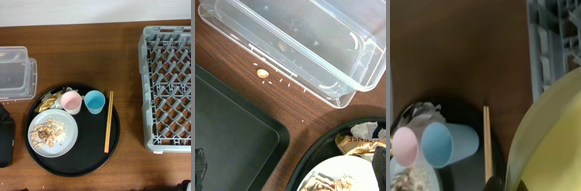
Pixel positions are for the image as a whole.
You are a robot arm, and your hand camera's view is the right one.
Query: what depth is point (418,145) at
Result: 500 mm
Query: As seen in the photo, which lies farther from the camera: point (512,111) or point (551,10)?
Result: point (512,111)
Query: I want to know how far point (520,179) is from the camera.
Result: 80 mm
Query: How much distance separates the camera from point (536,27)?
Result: 399 mm
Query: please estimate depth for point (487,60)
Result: 531 mm
